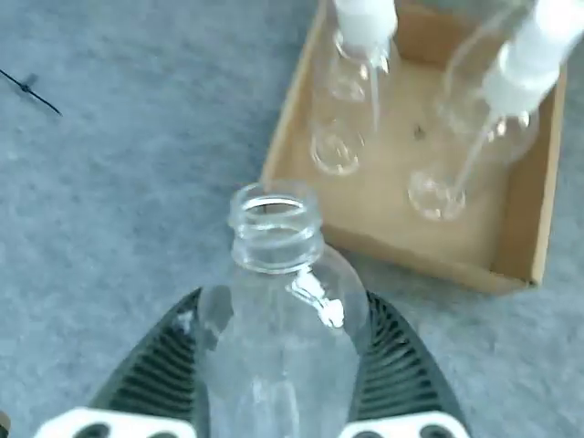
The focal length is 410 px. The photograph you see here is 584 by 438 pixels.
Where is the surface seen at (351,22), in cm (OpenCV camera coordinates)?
(1.9, -7.7, 16.2)

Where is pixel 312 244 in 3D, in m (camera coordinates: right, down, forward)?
(0.003, 0.007, 0.116)

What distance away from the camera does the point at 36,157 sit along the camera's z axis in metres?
0.27

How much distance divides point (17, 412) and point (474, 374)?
0.25 m

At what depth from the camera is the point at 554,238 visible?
0.26 meters

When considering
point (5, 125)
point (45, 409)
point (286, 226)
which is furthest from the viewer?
point (5, 125)

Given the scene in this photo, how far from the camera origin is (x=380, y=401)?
84 mm

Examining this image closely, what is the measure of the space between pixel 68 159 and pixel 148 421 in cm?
24.5

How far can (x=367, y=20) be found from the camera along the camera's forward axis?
161 mm

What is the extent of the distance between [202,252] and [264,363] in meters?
0.16

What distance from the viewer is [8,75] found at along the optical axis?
0.944 ft

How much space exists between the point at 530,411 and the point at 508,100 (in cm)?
17.1

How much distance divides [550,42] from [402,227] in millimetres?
139

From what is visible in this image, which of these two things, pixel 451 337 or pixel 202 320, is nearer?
pixel 202 320

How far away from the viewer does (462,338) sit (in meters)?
0.24

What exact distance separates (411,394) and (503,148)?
14.5 cm

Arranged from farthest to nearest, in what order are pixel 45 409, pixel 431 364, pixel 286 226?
pixel 45 409 → pixel 286 226 → pixel 431 364

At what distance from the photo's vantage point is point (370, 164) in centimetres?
27.1

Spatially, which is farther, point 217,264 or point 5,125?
point 5,125

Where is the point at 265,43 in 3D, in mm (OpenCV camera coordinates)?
(-27, -128, 301)

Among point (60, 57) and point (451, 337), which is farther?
point (60, 57)

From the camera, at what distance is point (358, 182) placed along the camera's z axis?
0.878ft

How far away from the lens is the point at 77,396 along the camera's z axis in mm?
225
